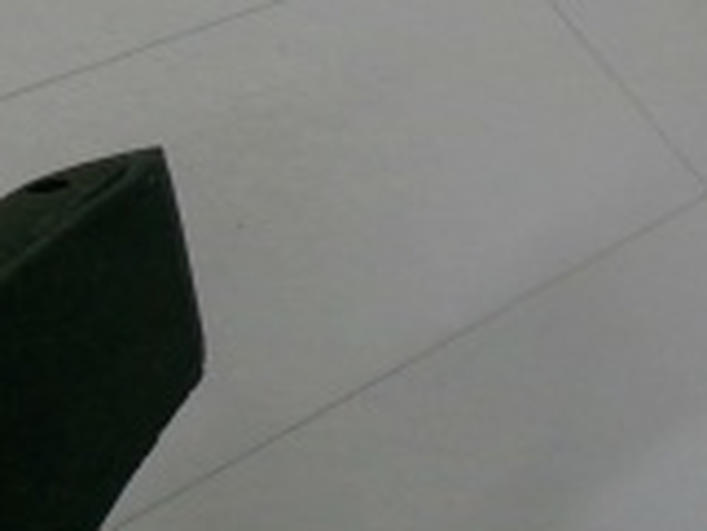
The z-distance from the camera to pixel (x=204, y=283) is 196 mm.
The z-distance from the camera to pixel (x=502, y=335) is 191 mm.
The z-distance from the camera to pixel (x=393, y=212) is 204 mm.
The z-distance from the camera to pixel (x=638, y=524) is 172 mm.
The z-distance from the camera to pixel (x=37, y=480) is 78 mm.
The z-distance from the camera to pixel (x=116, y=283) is 87 mm.
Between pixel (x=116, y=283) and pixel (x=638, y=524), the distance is 121 mm.
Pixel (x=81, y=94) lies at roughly 218 mm from the camera.
